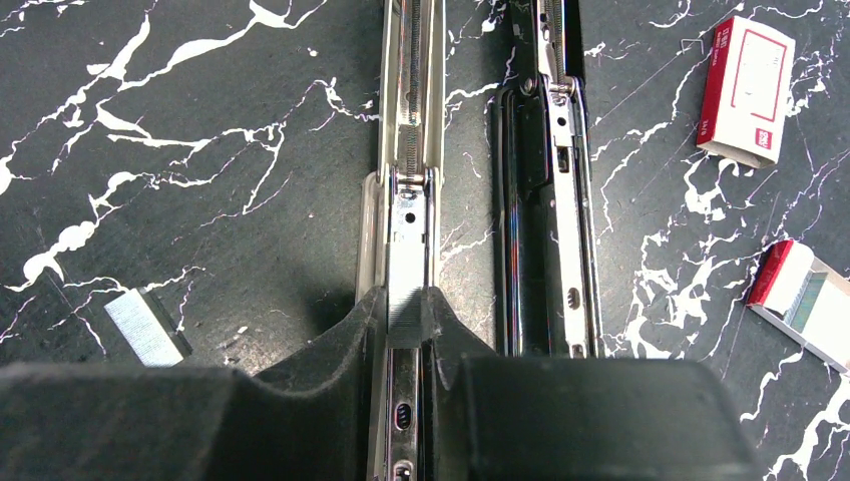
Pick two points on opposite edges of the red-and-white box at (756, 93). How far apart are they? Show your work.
Real size ≈ 4.1 cm
Edges: (707, 85), (786, 99)
Size in pixels = √((786 − 707)² + (99 − 85)²) = 80 px
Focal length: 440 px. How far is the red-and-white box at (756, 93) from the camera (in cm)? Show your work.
Distance from the camera = focal length × real size ÷ size in pixels = 440 × 4.1 ÷ 80 = 22.5 cm
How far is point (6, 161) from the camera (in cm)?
16.0
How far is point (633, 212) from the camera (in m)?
0.21
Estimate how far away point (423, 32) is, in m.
0.17
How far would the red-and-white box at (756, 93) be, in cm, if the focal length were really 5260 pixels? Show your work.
Distance from the camera = focal length × real size ÷ size in pixels = 5260 × 4.1 ÷ 80 = 269.6 cm
